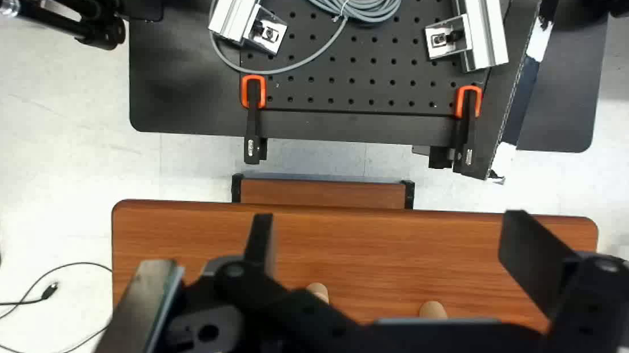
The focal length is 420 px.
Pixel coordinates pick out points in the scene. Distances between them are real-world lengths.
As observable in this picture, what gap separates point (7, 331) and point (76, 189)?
20.67 inches

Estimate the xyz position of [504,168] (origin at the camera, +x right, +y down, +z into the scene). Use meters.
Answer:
(0.226, -0.009, 0.495)

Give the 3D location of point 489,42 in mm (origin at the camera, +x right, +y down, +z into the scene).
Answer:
(201, -155, 482)

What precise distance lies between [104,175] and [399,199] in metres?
0.91

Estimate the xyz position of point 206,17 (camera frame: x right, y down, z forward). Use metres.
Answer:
(-0.134, -0.198, 0.525)

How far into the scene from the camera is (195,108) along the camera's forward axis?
544 mm

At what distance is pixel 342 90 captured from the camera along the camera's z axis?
52.1 cm

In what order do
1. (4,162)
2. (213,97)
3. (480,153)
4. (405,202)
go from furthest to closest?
(4,162) → (405,202) → (213,97) → (480,153)

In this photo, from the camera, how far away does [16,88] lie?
4.196ft

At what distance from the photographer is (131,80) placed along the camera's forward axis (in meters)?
0.54

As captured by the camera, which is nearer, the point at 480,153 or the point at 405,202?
the point at 480,153

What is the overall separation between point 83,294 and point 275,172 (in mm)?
736

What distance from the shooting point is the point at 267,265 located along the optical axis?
0.13 meters

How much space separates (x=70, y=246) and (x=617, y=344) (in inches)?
59.64

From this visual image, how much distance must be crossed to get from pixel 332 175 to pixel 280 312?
3.868 feet

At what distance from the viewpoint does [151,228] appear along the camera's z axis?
516mm

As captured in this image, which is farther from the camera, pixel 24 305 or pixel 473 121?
pixel 24 305

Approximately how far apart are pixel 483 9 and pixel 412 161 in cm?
79.2

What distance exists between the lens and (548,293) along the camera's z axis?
0.427 ft

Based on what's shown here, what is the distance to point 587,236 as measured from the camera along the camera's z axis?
0.52 metres

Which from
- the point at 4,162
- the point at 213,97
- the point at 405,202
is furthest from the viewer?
the point at 4,162

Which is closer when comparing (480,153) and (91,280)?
(480,153)

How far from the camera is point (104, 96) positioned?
128.3 centimetres
